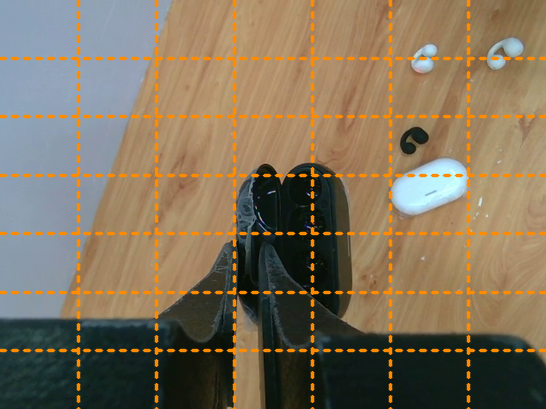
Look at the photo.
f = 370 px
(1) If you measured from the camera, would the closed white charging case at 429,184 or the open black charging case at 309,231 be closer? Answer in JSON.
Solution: {"value": "open black charging case"}
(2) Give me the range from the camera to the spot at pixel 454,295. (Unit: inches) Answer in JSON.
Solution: {"value_in": 13.2}
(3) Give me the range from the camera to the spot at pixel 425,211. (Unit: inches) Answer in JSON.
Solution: {"value_in": 13.6}
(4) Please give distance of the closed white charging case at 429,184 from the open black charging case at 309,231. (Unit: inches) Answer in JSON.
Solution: {"value_in": 8.9}
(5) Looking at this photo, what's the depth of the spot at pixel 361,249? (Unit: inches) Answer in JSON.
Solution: {"value_in": 14.9}
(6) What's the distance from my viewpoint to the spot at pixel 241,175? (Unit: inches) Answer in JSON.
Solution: {"value_in": 18.1}
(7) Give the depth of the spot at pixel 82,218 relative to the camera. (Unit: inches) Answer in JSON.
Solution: {"value_in": 22.1}
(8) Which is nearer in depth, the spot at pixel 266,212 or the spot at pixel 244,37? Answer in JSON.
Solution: {"value": "spot at pixel 266,212"}
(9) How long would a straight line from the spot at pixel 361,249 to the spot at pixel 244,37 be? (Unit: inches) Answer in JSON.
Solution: {"value_in": 12.4}
